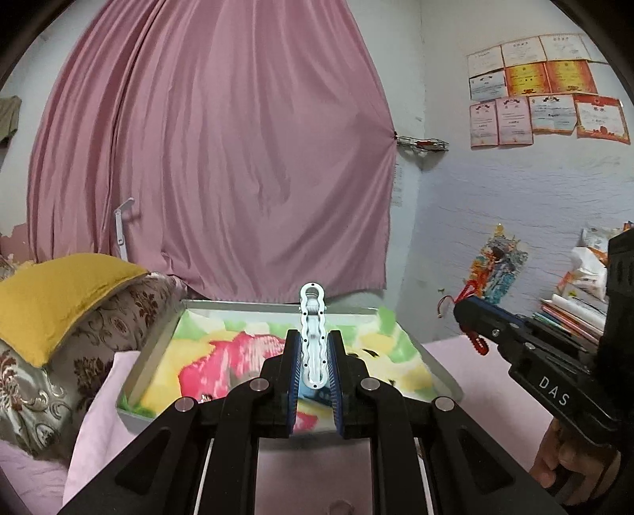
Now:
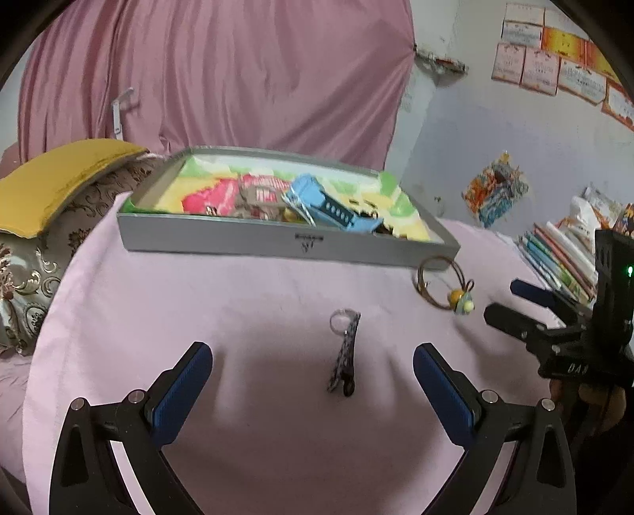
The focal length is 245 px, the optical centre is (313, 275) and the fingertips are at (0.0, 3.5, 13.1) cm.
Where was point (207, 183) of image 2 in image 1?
[202, 349]
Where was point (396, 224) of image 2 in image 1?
[398, 373]
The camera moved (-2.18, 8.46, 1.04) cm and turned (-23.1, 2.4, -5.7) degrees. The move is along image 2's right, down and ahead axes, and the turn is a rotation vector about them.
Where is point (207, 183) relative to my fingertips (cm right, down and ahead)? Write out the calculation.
Same point in image 1: (202, 349)
Lens distortion: too large to triangulate
Depth by eye ~ 28.2 cm
Right of the camera ~ -13.9 cm
Down from the camera ~ -12.1 cm
Offset = (right, down, depth) - fingertips = (-13.9, -12.1, 28.2) - (0.0, 3.5, 13.1) = (-13.9, -15.6, 15.1) cm
Between the fingers? no
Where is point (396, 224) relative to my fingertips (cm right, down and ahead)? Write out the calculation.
Same point in image 1: (398, 373)
Lens distortion: too large to triangulate
Depth by eye ~ 31.3 cm
Right of the camera ~ 11.3 cm
Down from the camera ~ -7.1 cm
Offset = (right, down, depth) - fingertips = (11.3, -7.1, 31.3) - (0.0, 3.5, 13.1) = (11.3, -10.6, 18.2) cm
Between the fingers? no
